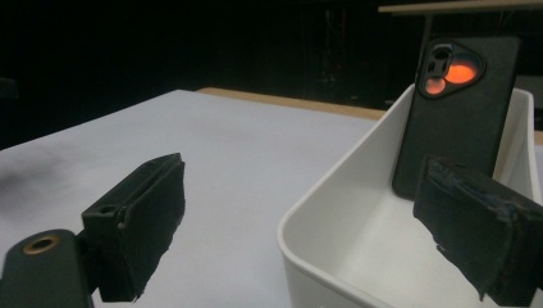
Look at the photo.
Distance from camera: which is greater, the white bin at x=333, y=212 or the phone case at x=459, y=109?
The phone case.

Distance from camera: which is greater, the point at x=63, y=122 or the point at x=291, y=270?
The point at x=63, y=122.

Distance from camera: which is greater, the point at x=72, y=198 or the point at x=464, y=204?
The point at x=72, y=198.

Distance from camera: which is greater, the point at x=327, y=159 or the point at x=191, y=148?
The point at x=191, y=148.

depth from camera for the point at x=21, y=186
Give it in centimetres. No need to be exact.
About 37 centimeters.

